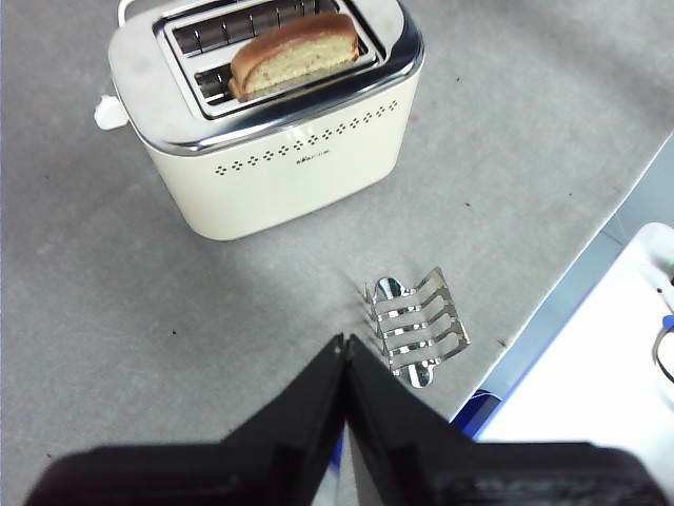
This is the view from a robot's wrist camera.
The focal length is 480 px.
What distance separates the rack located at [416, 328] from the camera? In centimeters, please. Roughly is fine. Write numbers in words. forty-nine centimetres
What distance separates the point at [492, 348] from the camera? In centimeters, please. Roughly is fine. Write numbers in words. forty-nine centimetres
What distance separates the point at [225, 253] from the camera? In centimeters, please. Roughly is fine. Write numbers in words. fifty-one centimetres
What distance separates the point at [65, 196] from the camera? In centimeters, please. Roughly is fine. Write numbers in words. fifty-three centimetres
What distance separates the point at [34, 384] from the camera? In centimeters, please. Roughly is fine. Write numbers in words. forty-five centimetres
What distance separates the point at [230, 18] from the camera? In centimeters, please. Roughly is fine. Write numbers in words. forty-one centimetres
